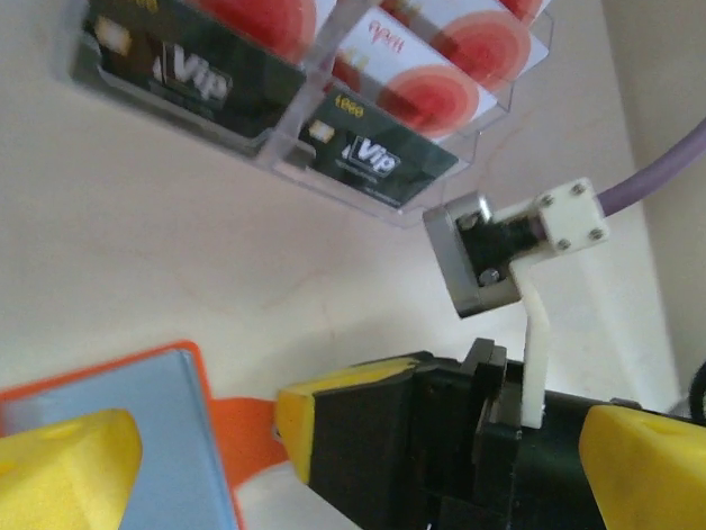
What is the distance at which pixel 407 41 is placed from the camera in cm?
20.1

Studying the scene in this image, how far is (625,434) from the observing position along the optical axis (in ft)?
0.256

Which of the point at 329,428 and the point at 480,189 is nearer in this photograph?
the point at 329,428

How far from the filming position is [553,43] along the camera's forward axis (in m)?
0.431

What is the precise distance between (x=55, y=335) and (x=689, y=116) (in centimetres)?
65.5

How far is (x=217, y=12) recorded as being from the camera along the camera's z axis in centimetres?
18.0

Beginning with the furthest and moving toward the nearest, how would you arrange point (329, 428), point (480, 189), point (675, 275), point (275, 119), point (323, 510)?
point (675, 275), point (480, 189), point (323, 510), point (275, 119), point (329, 428)

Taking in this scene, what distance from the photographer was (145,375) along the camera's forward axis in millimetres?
188

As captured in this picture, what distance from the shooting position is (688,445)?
7.0cm

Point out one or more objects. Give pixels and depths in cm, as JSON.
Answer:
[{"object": "cards", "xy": [385, 122], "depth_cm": 22.1}]

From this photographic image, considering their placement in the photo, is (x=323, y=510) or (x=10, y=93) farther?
(x=323, y=510)

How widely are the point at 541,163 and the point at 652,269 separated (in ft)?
0.795

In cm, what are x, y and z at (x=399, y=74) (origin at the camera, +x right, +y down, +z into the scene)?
(2.3, -9.4, 21.8)

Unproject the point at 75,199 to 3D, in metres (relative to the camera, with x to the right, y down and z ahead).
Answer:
(-0.115, -0.027, 0.182)

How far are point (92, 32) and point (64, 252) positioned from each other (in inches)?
3.44

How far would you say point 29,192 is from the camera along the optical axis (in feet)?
0.567

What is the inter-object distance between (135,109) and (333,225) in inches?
4.51

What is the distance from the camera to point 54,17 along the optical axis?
18.5 cm
